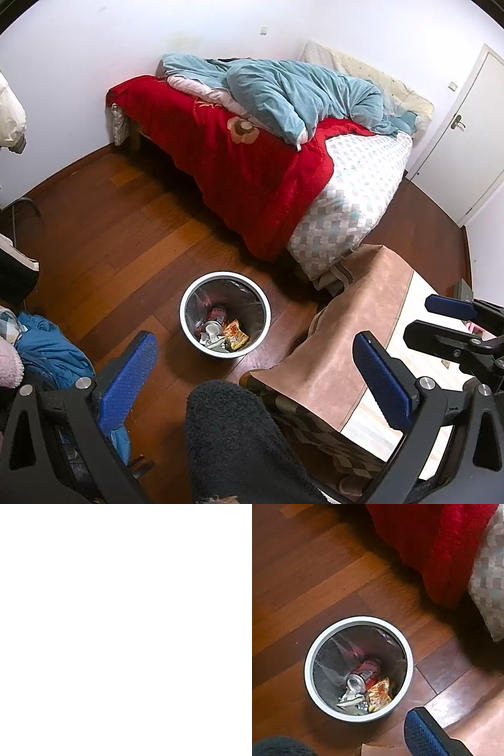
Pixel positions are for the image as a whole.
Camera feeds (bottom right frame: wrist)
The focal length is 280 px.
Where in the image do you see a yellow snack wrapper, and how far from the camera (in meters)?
(380, 690), 0.741 meters

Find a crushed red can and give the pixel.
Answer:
(365, 672)

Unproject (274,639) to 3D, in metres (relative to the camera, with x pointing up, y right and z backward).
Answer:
(-0.036, -0.373, -0.976)

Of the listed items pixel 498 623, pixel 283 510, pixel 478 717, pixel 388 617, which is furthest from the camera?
pixel 283 510

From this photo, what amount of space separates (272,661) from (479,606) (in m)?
0.702

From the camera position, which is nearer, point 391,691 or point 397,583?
point 391,691

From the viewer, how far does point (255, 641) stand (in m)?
0.978

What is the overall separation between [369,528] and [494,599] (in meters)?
0.713

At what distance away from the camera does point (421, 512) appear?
729 mm

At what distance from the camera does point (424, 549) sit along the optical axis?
0.823 metres

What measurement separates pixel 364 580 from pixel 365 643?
387 mm

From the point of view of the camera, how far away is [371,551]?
112.0 centimetres

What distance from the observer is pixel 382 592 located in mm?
1023

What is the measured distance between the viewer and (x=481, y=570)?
2.236ft

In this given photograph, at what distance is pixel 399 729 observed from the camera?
80.3 centimetres

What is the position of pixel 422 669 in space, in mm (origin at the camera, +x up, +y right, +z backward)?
(-122, 143, -881)

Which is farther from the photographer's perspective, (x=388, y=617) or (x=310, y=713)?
(x=388, y=617)

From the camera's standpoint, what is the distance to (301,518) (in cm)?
127.3
